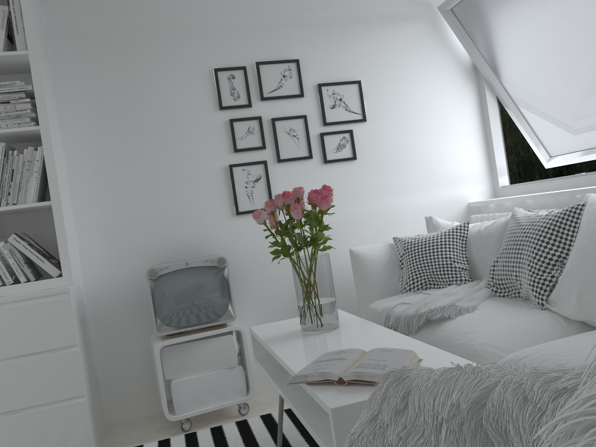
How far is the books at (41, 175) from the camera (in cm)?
266.6
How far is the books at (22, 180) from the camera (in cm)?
267.2
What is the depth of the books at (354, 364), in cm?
150.6
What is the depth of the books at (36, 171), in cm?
267.8
